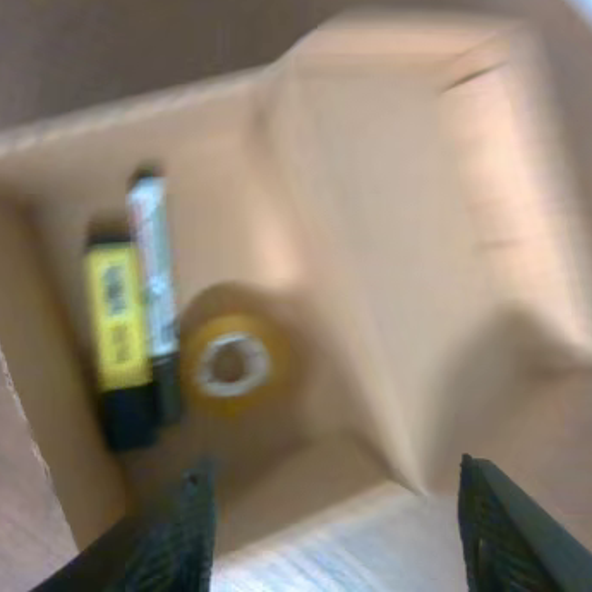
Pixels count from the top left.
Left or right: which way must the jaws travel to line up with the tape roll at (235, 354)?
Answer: left
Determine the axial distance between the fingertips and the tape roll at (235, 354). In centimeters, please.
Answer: 20.3cm
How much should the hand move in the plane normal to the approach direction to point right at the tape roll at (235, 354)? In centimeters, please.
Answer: 6.1cm to the left, then 10.1cm down
